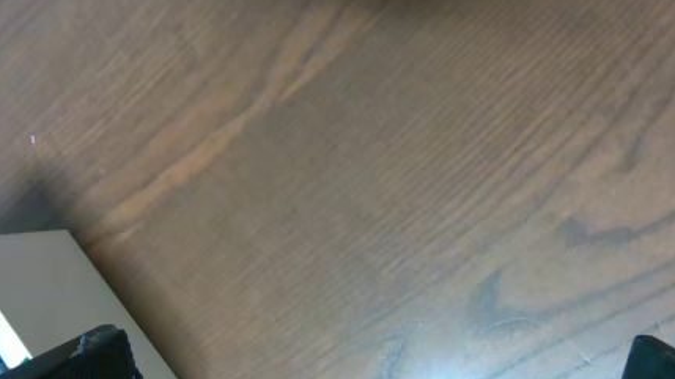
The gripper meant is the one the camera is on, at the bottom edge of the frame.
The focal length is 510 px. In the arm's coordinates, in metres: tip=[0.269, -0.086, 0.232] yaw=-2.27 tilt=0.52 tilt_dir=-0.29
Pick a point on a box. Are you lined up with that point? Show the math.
Box: pixel (14, 283)
Going straight down, the gripper lands at: (457, 257)
Error right in the picture ≈ -0.273 m
Error up in the picture ≈ -0.017 m
Picture right, in the arm's axes = (cos(yaw), sin(yaw)) = (cos(-2.27), sin(-2.27)) = (-0.644, -0.765)
Picture up, in the arm's axes = (-sin(yaw), cos(yaw)) = (0.765, -0.644)
Move = error right * picture right + error up * picture up = -0.273 * (-0.644, -0.765) + (-0.017) * (0.765, -0.644) = (0.163, 0.220) m
New position = tip + move = (0.269, -0.086) + (0.163, 0.220) = (0.432, 0.134) m
Length of the move = sqrt(0.163^2 + 0.220^2) = 0.274 m
Lined up (within 0.02 m)? 0.274 >= 0.02, so no
